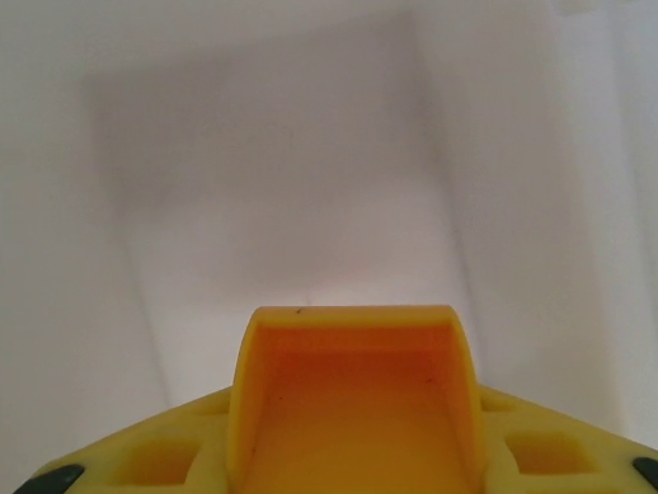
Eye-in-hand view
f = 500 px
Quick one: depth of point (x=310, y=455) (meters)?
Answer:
Roughly 0.062m.
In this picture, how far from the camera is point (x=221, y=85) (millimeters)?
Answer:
147mm, roughly.
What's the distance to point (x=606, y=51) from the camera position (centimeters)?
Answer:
Roughly 7.5cm from the viewpoint.
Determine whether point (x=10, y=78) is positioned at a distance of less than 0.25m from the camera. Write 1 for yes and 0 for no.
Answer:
1
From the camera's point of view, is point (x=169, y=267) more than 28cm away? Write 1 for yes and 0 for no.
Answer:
0
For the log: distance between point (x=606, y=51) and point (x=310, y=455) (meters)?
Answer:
0.073m or so.
